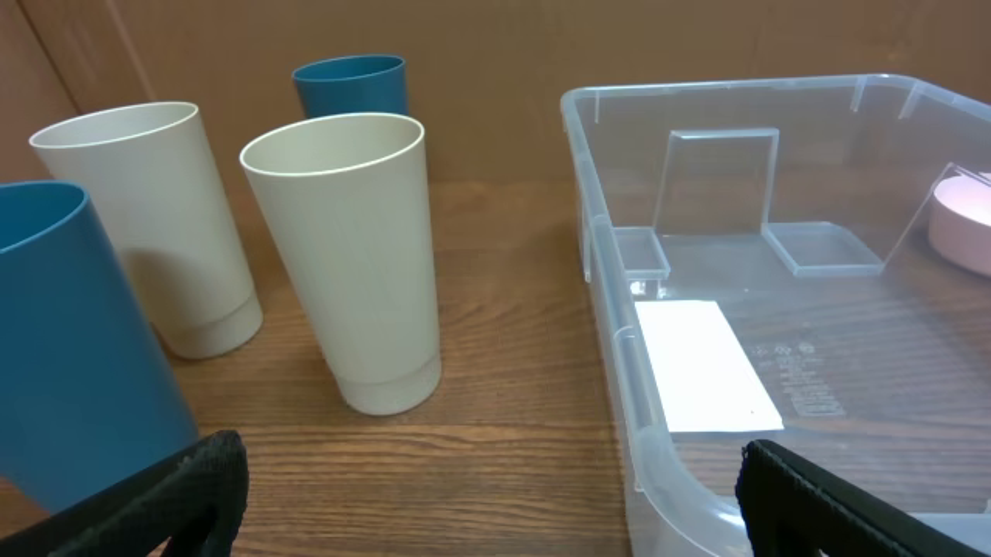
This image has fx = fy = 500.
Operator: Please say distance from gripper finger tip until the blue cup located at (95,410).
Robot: 21.6 centimeters
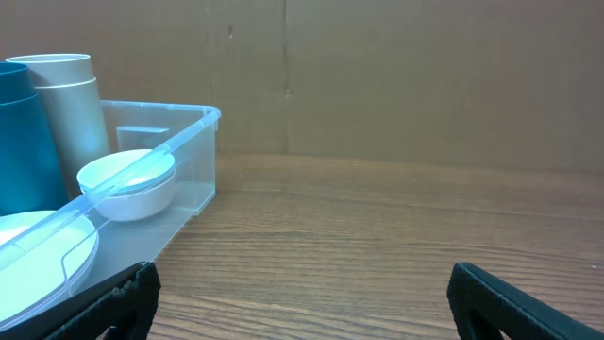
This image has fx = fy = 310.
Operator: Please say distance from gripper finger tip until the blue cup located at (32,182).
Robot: 42.6 centimeters
